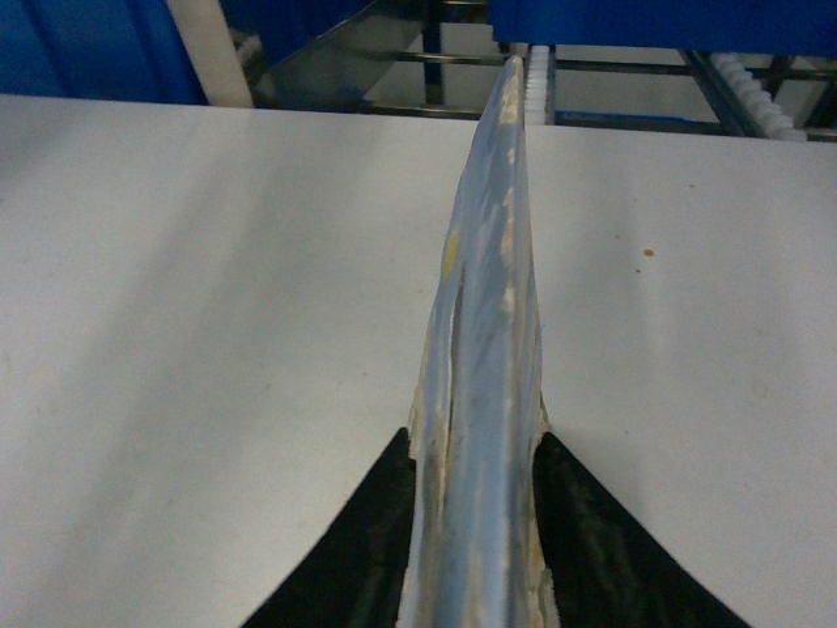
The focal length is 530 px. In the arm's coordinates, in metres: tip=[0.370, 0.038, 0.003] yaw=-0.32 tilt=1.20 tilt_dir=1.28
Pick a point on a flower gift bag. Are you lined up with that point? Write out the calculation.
Flower gift bag: at (484, 301)
Where the gripper would land, going straight down: (477, 443)
Error right in the picture: about 0.003 m
Error up in the picture: about 0.015 m
Picture right, in the arm's axes = (cos(yaw), sin(yaw)) = (cos(-0.32), sin(-0.32)) = (0.949, -0.315)
Picture up, in the arm's axes = (-sin(yaw), cos(yaw)) = (0.315, 0.949)
Move = error right * picture right + error up * picture up = 0.003 * (0.949, -0.315) + 0.015 * (0.315, 0.949) = (0.008, 0.013) m
Goal = tip + move = (0.370, 0.038) + (0.008, 0.013) = (0.378, 0.051) m
Length of the move = sqrt(0.008^2 + 0.013^2) = 0.015 m
Lined up (within 0.02 m)? 0.015 < 0.02, so yes
